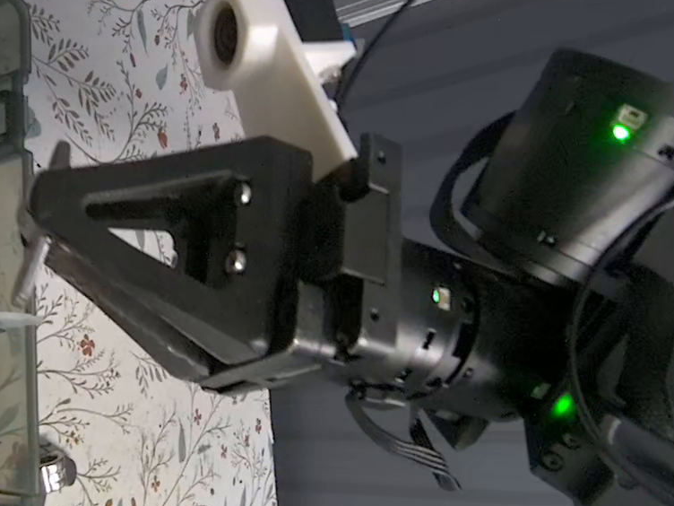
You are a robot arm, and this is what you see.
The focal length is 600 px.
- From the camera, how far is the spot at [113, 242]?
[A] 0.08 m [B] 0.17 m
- [B] 0.17 m
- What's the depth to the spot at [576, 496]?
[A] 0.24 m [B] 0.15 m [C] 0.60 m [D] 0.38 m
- [A] 0.24 m
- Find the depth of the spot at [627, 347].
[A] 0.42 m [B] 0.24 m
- [B] 0.24 m
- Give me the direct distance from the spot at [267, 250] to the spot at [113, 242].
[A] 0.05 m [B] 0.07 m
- [A] 0.05 m
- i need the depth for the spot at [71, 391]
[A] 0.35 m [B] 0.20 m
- [A] 0.35 m
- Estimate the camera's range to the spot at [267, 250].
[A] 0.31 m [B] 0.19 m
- [B] 0.19 m
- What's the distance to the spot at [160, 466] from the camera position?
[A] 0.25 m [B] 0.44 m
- [B] 0.44 m
